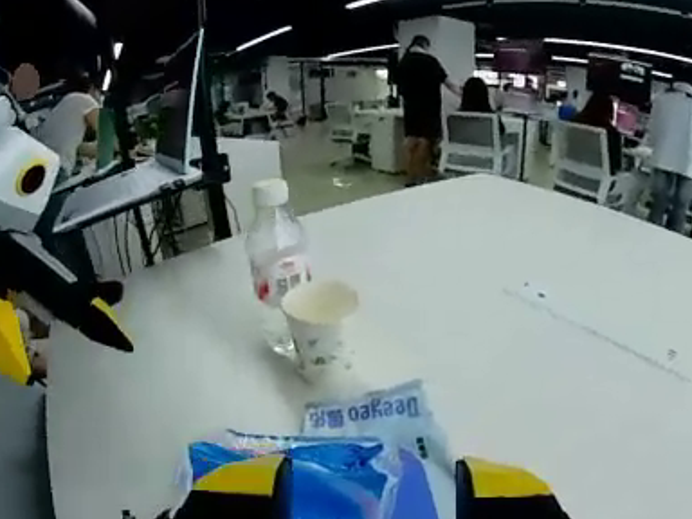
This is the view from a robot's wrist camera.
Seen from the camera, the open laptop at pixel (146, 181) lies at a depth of 61 centimetres.
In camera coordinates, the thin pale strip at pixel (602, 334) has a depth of 37 centimetres.
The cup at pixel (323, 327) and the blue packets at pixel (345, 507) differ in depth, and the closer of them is the blue packets.
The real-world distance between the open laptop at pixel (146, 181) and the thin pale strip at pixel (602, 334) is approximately 75 centimetres.
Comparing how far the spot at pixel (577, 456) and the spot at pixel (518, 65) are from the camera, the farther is the spot at pixel (518, 65).
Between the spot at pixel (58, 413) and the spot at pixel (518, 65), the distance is 381 centimetres.
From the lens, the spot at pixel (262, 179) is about 213 centimetres away.
